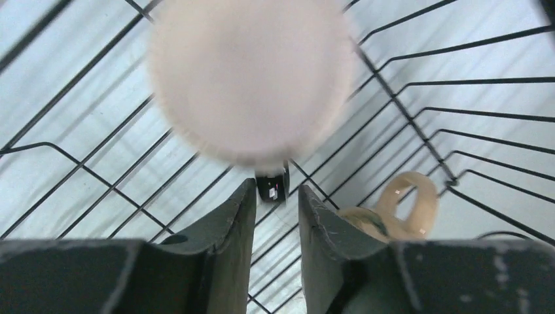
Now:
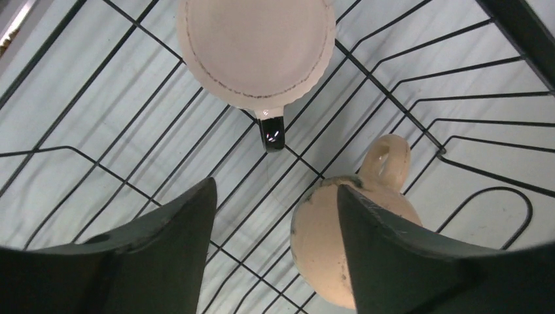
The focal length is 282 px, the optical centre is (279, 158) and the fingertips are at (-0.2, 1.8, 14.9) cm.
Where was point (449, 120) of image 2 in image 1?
[467, 153]
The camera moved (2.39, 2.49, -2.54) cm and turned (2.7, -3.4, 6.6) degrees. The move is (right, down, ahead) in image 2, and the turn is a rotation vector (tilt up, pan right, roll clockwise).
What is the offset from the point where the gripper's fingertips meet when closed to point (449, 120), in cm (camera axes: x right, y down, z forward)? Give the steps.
In image 1: (467, 153)
Lens distortion: small
Corrected for the turn = (467, 153) rotated by (-2.7, 3.4, -6.6) degrees = (491, 143)
Parallax in x = 491 - 449 = 42 px
Pixels from centre = 491 - 279 = 212 px
Depth = (focal length × move right - pixels from centre × move ahead) / parallax = (282 × 2.39 - 212 × (-2.54)) / 42 = (673.98 - (-538.48)) / 42 = 1212.46 / 42 = 28.9 cm
Right of the camera ≈ 17.7 cm
Down from the camera ≈ -3.9 cm
Offset = (right, down, depth) - fingertips = (17.7, -3.9, 28.9) - (-0.2, 1.8, 14.9) = (17.9, -5.7, 14.0) cm
Is that point where the fingertips would close? no
